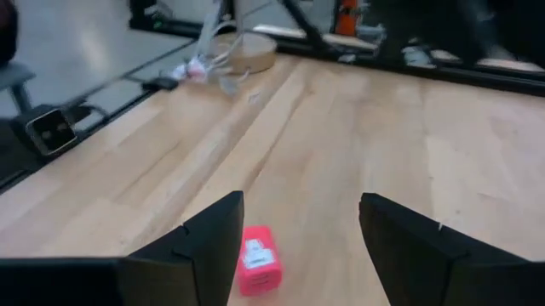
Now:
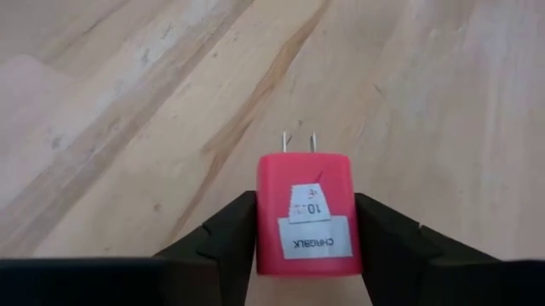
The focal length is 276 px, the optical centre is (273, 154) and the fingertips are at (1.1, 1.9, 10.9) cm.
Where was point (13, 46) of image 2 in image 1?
[95, 193]
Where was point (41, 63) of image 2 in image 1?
[110, 202]
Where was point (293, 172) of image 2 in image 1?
[246, 235]
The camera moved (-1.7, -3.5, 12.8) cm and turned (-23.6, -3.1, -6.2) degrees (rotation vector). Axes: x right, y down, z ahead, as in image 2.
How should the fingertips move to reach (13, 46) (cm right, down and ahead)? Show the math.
Same point in image 1: (95, 193)
Lens distortion: small
Without the rotation = (95, 193) rotated by (23.6, 3.1, 6.2) degrees = (112, 59)
Parallax in x = 112 - 13 = 99 px
Pixels from centre = 112 - 273 = -161 px
Depth = (focal length * move right - pixels from centre * move ahead) / parallax = (276 * (-1.7) - (-161) * 12.8) / 99 = (-469.2 - (-2060.8)) / 99 = 1591.6 / 99 = 16.1 cm
Right of the camera: about -15.4 cm
Down from the camera: about -6.4 cm
Offset = (right, down, depth) - fingertips = (-15.4, -6.4, 16.1) - (1.1, 1.9, 10.9) = (-16.5, -8.3, 5.2) cm
If I closed now, would that point be between the fingertips? no
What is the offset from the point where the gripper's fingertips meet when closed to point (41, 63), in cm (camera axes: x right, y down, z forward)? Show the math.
Same point in image 1: (110, 202)
Lens distortion: small
Without the rotation = (110, 202) rotated by (23.6, 3.1, 6.2) degrees = (128, 70)
Parallax in x = 128 - 41 = 87 px
Pixels from centre = 128 - 273 = -145 px
Depth = (focal length * move right - pixels from centre * move ahead) / parallax = (276 * (-1.7) - (-145) * 12.8) / 87 = (-469.2 - (-1856)) / 87 = 1386.8 / 87 = 15.9 cm
Right of the camera: about -13.5 cm
Down from the camera: about -5.3 cm
Offset = (right, down, depth) - fingertips = (-13.5, -5.3, 15.9) - (1.1, 1.9, 10.9) = (-14.6, -7.2, 5.0) cm
If I closed now, would that point be between the fingertips? no
